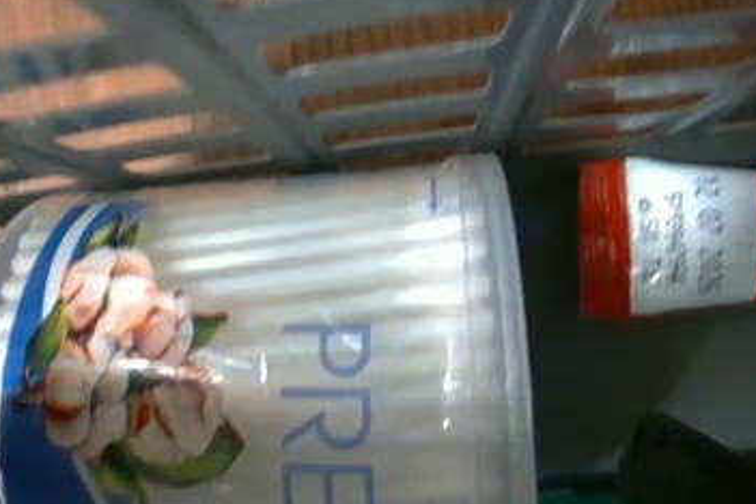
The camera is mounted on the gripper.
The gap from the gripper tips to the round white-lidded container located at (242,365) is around 0.6 inches.
